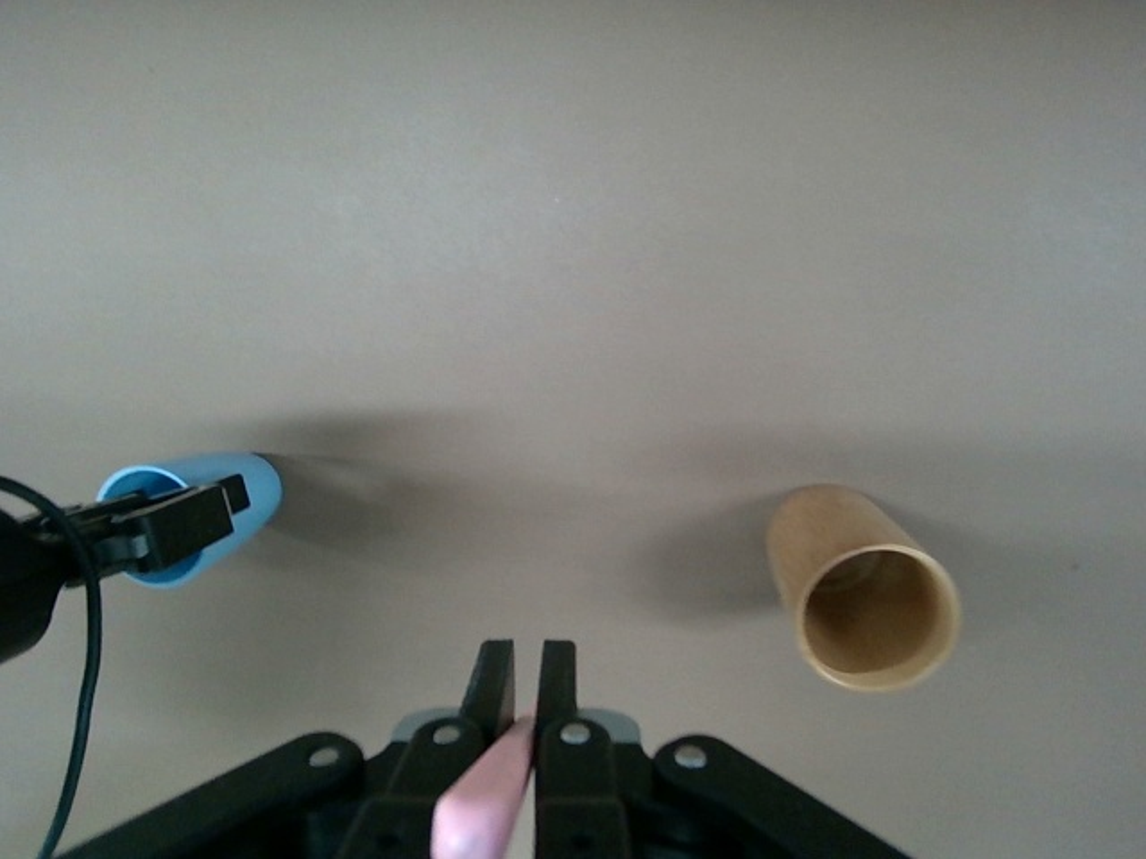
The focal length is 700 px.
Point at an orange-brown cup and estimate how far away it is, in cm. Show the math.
Pixel: (869, 609)
Edge pixels: (771, 518), (934, 669)
Size in pixels = sqrt((934 - 771)**2 + (669 - 518)**2) = 222 px
Physical size ~ 13.9 cm
Distance from the camera = focal length * physical size / size in pixels = 700 * 13.9 / 222 = 43.8 cm
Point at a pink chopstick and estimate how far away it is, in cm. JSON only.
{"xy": [484, 806], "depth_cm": 9.7}
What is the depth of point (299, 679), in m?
0.565
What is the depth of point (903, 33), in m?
0.417
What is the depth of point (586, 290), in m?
0.473
